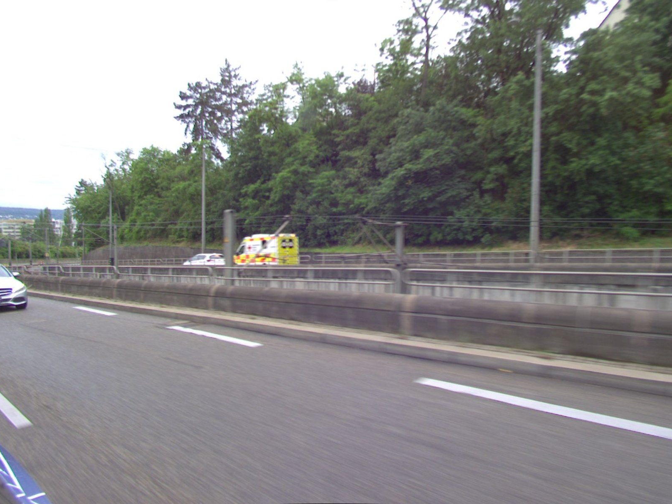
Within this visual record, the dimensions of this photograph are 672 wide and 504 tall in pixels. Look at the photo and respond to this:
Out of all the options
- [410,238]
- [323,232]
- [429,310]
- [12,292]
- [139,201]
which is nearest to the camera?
[429,310]

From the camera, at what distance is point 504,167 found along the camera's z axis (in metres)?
24.8

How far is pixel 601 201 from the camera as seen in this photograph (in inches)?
851

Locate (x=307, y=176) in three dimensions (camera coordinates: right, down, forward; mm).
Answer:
(-2448, -6361, 36218)

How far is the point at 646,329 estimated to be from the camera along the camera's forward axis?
4.76m

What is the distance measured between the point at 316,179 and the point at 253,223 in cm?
854

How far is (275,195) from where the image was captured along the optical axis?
3524 cm

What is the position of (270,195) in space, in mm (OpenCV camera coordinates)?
(-6782, -5704, 43525)

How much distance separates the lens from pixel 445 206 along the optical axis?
1035 inches

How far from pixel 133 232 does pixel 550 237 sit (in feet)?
177

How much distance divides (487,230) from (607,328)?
21.6 m

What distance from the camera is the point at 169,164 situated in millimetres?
63822

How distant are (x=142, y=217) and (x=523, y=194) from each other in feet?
164

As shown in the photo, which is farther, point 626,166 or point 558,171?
point 558,171

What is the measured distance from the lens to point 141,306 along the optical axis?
36.1 feet

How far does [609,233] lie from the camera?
21430 mm

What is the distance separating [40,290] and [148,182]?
4614cm

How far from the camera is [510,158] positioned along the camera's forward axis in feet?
99.4

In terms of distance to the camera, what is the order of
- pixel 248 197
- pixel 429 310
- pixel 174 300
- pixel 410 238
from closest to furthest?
pixel 429 310 → pixel 174 300 → pixel 410 238 → pixel 248 197

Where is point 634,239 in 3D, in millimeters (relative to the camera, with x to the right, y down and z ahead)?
(14398, -579, 20253)

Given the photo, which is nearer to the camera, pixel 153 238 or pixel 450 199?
pixel 450 199

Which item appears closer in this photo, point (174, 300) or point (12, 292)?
point (174, 300)

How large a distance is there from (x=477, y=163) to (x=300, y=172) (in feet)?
50.5
